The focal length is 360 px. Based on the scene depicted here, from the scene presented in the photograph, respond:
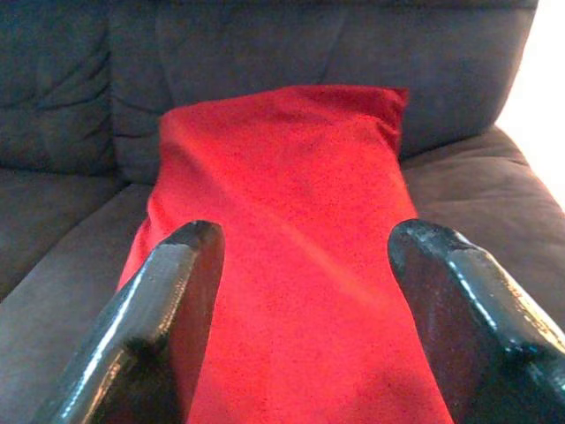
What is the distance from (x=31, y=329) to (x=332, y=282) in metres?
0.370

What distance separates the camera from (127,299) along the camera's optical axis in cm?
6.3

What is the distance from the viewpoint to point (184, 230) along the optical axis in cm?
8.8

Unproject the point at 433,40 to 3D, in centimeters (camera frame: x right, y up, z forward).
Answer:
(21.6, 25.2, 52.6)

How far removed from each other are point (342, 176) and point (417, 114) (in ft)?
0.646

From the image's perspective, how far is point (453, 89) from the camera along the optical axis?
0.542 metres

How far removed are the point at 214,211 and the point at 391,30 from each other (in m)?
0.375

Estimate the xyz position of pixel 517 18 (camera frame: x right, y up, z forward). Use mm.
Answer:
(337, 282, 522)

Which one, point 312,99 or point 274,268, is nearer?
point 274,268

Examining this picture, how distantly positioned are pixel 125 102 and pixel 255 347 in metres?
0.543

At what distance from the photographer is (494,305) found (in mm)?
61

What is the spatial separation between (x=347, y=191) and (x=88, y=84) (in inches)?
20.75

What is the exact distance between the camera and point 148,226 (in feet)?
1.475

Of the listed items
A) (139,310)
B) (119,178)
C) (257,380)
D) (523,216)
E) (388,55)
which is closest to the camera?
(139,310)

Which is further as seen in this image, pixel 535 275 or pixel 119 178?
pixel 119 178

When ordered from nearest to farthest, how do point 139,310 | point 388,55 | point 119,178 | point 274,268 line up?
1. point 139,310
2. point 274,268
3. point 388,55
4. point 119,178

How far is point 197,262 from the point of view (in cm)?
7.3

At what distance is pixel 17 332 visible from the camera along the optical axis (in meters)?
0.430

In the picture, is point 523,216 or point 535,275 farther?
point 523,216

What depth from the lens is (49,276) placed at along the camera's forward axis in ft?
1.623

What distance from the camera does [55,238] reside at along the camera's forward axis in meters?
0.563

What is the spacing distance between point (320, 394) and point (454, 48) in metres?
0.509

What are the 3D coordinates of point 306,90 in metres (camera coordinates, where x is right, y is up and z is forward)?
(0.032, 0.185, 0.549)
